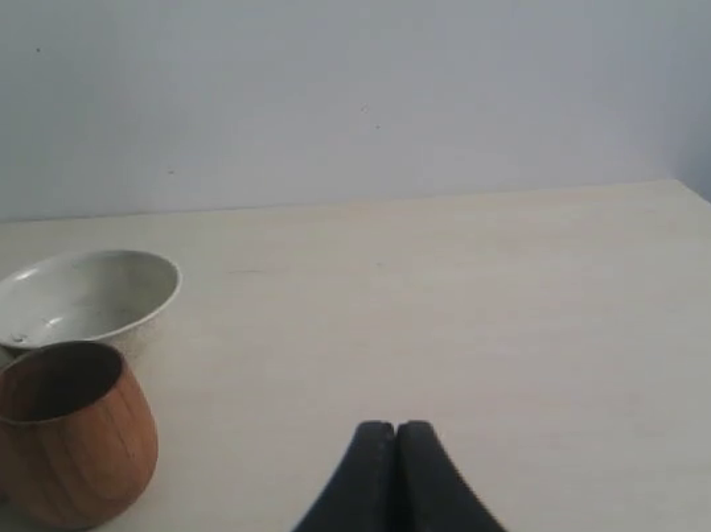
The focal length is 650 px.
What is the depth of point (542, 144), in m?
0.681
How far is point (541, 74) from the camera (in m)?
0.639
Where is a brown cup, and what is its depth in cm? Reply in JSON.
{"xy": [40, 442], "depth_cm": 29.0}
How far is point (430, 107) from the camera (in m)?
0.646
